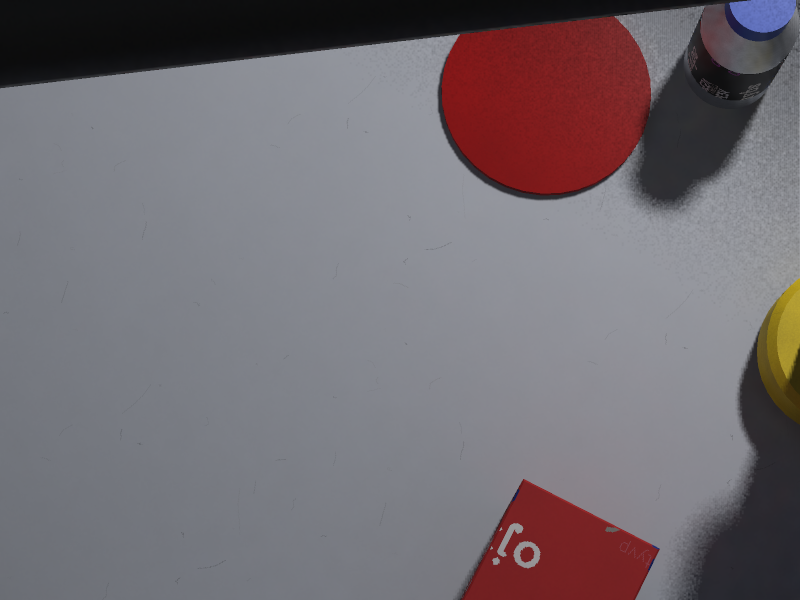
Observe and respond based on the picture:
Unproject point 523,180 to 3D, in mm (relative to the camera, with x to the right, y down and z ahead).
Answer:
(60, -58, 1033)

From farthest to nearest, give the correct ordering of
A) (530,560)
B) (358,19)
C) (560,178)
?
1. (560,178)
2. (530,560)
3. (358,19)

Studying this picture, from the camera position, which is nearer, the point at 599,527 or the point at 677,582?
the point at 599,527

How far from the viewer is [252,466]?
1.010 metres

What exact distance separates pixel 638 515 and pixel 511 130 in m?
0.196

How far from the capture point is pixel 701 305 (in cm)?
102.6

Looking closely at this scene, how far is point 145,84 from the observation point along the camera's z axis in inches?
41.16

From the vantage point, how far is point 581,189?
103.5 cm

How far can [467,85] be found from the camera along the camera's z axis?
1042 mm

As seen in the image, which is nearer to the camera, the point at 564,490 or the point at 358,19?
the point at 358,19

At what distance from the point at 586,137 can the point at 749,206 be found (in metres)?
0.086

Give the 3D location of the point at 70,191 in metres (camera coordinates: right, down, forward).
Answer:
(-0.160, -0.053, 1.035)

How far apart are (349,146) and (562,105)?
106mm

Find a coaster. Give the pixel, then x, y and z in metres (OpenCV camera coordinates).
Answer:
(547, 103), at (0.072, -0.096, 1.040)

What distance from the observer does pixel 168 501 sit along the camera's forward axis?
1007 millimetres

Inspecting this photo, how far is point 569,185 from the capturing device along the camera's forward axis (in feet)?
3.387

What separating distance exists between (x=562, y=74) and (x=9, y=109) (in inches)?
10.66

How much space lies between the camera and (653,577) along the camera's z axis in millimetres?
1001
